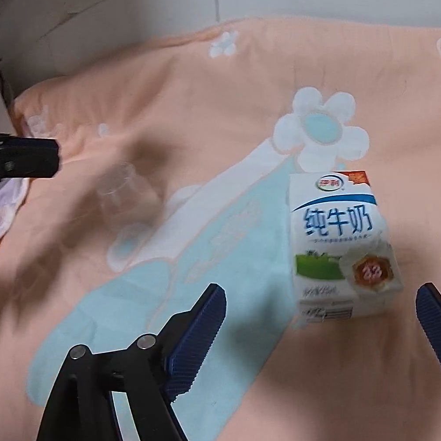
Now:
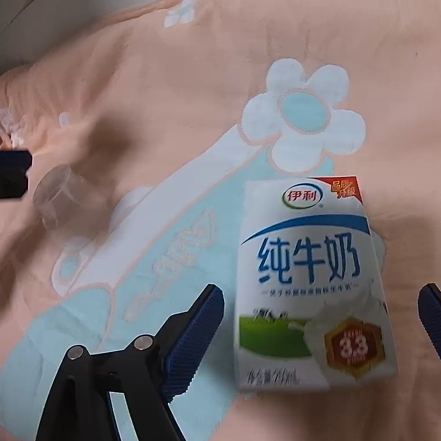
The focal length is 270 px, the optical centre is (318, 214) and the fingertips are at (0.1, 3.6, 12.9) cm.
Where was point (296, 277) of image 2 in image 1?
[331, 231]
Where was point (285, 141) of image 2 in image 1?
[308, 150]
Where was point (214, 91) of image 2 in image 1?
[251, 111]
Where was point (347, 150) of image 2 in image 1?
[355, 157]
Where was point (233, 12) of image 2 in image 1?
[267, 49]
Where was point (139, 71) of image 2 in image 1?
[186, 91]
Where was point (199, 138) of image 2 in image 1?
[238, 148]
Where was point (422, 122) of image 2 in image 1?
[411, 133]
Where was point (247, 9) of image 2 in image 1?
[278, 47]
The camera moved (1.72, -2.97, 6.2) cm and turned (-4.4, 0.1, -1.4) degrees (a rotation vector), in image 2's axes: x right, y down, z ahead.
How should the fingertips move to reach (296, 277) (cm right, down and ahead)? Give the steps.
In image 1: (331, 231)
Lens distortion: small
With the camera's turn undone = (331, 231) rotated by (4.4, -0.1, 1.4) degrees = (330, 211)
Parallax in y = 211 − 277 = -66 px
Pixels from centre = 211 − 214 = -3 px
Depth = (focal length × move down − pixels from centre × move ahead) / parallax = (270 × (-2.97) − (-3) × 6.2) / (-66) = (-801.9 − (-18.6)) / (-66) = -783.3 / (-66) = 11.9 cm
Right of the camera = (x − centre x) × depth / focal length = (296 − 318) × 11.9 / 270 = -1.0 cm
Down from the camera = (y − centre y) × depth / focal length = (277 − 214) × 11.9 / 270 = 2.8 cm
From the fingertips = (right, down, depth) − fingertips = (-1.0, 2.8, 11.9) − (0.1, 3.6, 12.9) = (-1.1, -0.8, -1.0) cm
If I closed now, would that point be between the fingertips? maybe
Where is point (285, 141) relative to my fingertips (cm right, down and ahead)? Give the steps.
In image 1: (308, 150)
Lens distortion: small
With the camera's turn undone = (308, 150) rotated by (4.4, -0.1, 1.4) degrees = (309, 127)
Parallax in x = 309 − 285 = 24 px
Pixels from centre = 309 − 318 = -9 px
Depth = (focal length × move right − pixels from centre × move ahead) / parallax = (270 × 1.72 − (-9) × 6.2) / 24 = (464.4 − (-55.8)) / 24 = 520.2 / 24 = 21.7 cm
Right of the camera ≈ -2.7 cm
Down from the camera ≈ -6.1 cm
From the fingertips = (right, down, depth) − fingertips = (-2.7, -6.1, 21.7) − (0.1, 3.6, 12.9) = (-2.8, -9.7, 8.8) cm
If I closed now, would that point be between the fingertips? no
